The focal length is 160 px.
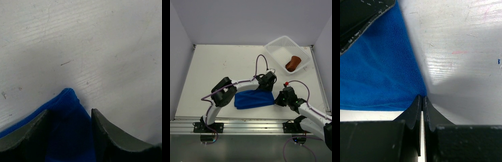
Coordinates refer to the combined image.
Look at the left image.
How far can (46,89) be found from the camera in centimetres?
15.0

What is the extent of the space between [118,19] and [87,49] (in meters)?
0.042

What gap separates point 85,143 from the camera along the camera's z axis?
0.530ft

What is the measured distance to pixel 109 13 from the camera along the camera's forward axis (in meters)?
0.150

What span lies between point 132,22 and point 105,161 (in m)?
0.133

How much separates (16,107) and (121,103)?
10.9cm

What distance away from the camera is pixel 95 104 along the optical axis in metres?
0.165

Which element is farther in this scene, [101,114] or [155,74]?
[155,74]

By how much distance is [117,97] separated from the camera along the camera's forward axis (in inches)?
6.67

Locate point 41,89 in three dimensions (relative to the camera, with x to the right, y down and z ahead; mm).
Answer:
(-37, 8, 149)

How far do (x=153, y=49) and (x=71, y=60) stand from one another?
8.9 cm

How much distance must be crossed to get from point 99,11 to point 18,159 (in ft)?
0.442

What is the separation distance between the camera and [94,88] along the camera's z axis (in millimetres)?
161

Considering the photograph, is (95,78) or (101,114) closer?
(101,114)

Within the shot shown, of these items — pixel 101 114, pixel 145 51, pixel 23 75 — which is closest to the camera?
pixel 101 114

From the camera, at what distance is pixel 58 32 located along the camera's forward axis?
14.2 cm

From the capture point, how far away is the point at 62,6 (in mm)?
139

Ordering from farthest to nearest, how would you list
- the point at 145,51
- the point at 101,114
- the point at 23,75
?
1. the point at 145,51
2. the point at 23,75
3. the point at 101,114

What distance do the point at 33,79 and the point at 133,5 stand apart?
11.9 centimetres

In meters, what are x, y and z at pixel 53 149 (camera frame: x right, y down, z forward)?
(-0.028, 0.068, 0.155)

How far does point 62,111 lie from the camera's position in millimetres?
151

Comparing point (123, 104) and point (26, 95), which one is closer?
point (26, 95)

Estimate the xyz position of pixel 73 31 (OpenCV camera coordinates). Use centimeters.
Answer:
(-0.7, -4.5, 14.5)
